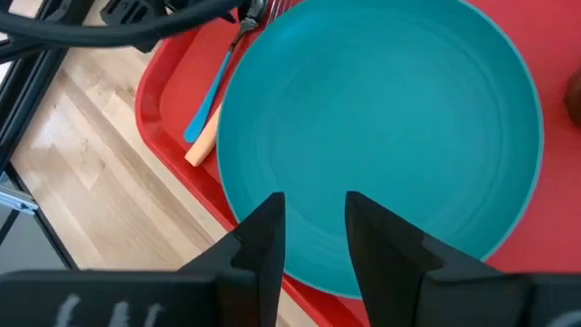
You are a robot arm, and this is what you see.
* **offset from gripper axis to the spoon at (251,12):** 43 mm to the left and 72 mm up.
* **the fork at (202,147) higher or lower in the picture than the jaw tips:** Higher.
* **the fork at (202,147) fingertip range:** 263 mm.
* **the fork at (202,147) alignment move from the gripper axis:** 97 mm to the left and 65 mm down.
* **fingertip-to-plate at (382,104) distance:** 199 mm.
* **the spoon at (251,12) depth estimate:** 334 mm.
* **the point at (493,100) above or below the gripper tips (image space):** Above.
